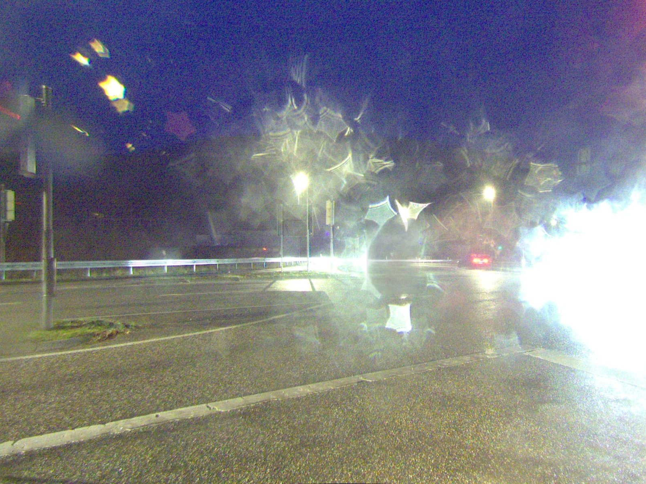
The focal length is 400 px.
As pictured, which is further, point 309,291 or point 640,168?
point 640,168

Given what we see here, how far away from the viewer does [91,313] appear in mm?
7914

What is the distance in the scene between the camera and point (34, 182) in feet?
20.9

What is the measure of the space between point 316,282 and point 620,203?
46.6ft

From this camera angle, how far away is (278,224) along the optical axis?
19687mm

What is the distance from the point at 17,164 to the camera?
6196mm

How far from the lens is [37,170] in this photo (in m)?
6.44

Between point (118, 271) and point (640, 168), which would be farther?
point (118, 271)

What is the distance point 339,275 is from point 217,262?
14015 millimetres

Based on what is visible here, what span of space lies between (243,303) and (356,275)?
8433 millimetres

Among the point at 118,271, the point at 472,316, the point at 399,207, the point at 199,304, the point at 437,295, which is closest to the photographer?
the point at 472,316

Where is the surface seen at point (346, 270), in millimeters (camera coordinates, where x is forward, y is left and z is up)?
(18460, -1123, -1289)

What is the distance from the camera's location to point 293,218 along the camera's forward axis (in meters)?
19.8

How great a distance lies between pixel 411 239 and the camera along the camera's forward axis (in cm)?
2491

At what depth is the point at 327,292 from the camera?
11.1m

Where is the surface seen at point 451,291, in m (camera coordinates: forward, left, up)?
(11.89, -3.93, -1.45)

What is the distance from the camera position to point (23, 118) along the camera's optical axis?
6234mm

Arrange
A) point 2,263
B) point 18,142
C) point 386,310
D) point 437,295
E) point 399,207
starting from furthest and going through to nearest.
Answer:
1. point 399,207
2. point 2,263
3. point 437,295
4. point 386,310
5. point 18,142

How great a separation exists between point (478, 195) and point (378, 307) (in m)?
28.2

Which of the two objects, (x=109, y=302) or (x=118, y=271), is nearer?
(x=109, y=302)

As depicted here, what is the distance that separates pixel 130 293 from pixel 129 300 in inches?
58.9

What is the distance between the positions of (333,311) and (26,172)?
571cm

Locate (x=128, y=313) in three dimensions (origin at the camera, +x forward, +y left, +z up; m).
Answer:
(8.09, 3.81, -1.35)
